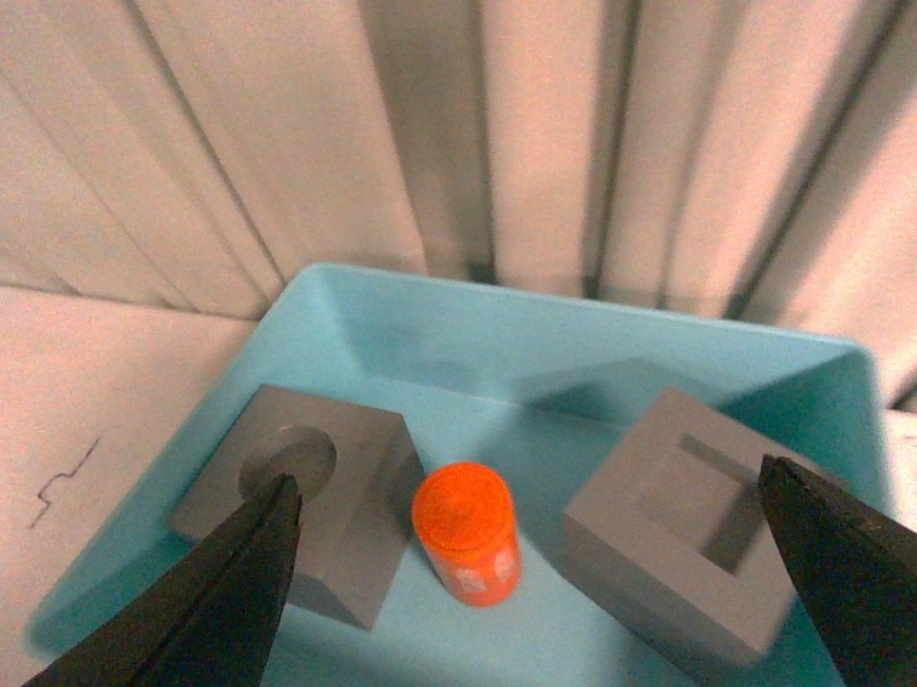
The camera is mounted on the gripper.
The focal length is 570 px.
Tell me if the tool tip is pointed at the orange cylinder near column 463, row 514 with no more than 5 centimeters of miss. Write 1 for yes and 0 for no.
0
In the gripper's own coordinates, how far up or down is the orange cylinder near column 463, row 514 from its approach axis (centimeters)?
Down: 12.2 centimeters.
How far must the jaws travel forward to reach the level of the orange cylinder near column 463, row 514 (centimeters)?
Approximately 10.9 centimeters.
